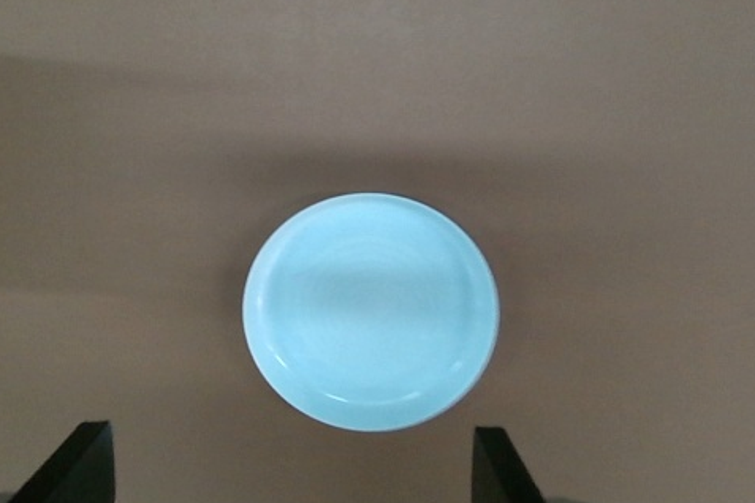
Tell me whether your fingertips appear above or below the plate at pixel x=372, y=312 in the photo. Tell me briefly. In the photo, the fingertips are below the plate at pixel x=372, y=312.
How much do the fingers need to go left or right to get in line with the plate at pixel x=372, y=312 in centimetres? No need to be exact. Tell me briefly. Maybe 4 centimeters right.
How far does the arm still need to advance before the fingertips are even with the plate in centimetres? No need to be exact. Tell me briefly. Approx. 30 centimeters.
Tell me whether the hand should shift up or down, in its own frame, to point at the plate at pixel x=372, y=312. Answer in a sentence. You'd move down.
